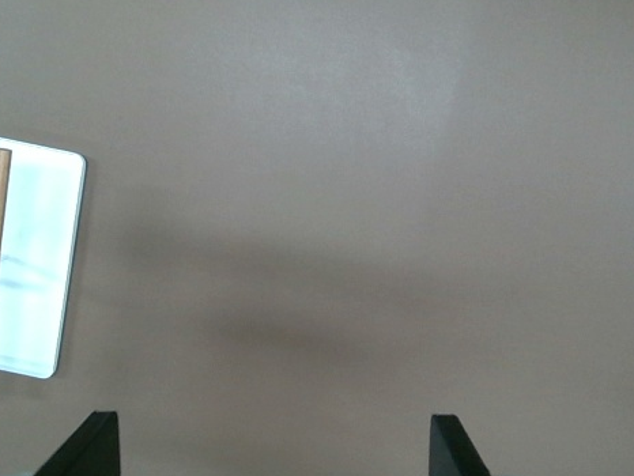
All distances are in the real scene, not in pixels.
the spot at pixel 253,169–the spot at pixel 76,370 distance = 28 cm
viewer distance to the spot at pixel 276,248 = 53 cm
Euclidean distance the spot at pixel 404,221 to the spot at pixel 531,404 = 24 cm
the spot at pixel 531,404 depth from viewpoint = 56 cm
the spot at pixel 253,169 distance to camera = 52 cm
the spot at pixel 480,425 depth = 56 cm
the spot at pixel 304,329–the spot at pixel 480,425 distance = 21 cm
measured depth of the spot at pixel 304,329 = 55 cm
